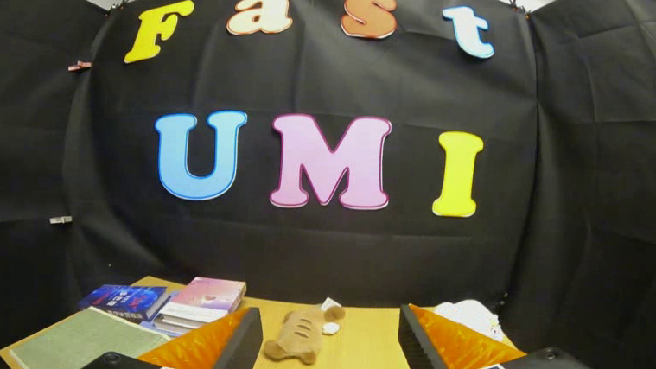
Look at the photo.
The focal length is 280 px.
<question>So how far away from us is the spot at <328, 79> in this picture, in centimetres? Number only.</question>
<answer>82.6</answer>
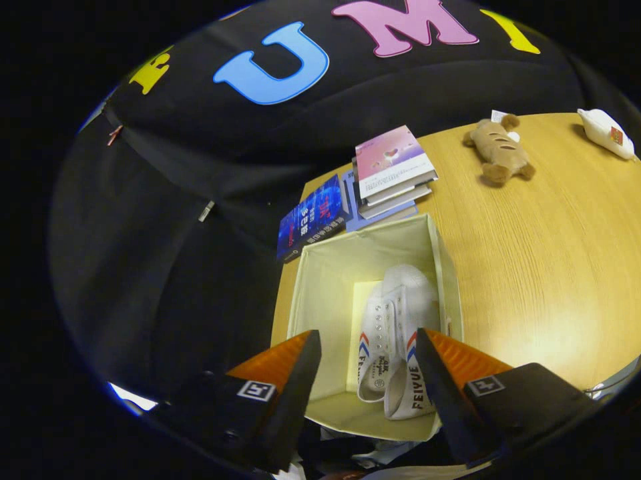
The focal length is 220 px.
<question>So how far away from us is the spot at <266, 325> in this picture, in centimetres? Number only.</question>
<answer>94.1</answer>
